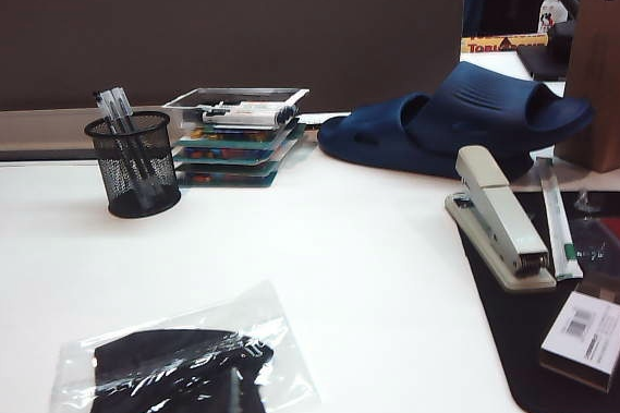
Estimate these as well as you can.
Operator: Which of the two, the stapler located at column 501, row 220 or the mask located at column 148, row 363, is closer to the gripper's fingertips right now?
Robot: mask
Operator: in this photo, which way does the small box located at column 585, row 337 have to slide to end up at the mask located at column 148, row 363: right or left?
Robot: left
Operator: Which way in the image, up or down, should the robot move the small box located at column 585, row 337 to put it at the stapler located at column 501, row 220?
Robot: up
